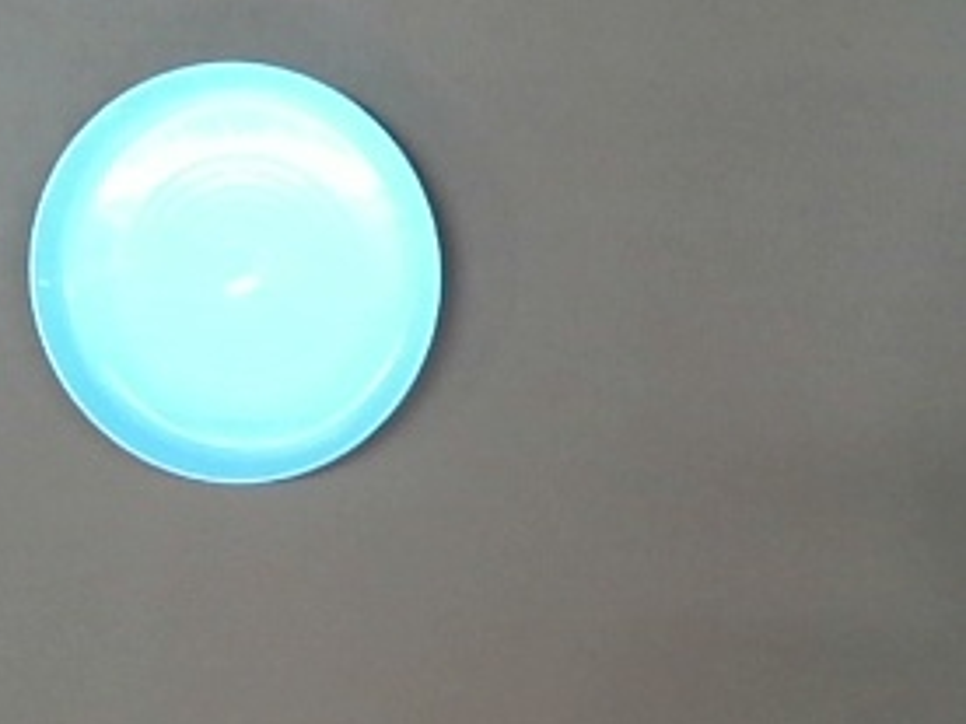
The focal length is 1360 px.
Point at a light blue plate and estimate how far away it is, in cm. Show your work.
Position in the image: (232, 257)
Endpoints: (236, 64), (236, 480)
Apparent size = 480 - 64 = 416 px
Physical size: about 18.4 cm
Depth = focal length * physical size / apparent size = 1360 * 18.4 / 416 = 60.2 cm
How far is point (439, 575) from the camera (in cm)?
63.4
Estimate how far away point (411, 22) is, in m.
0.597
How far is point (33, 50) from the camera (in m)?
0.610
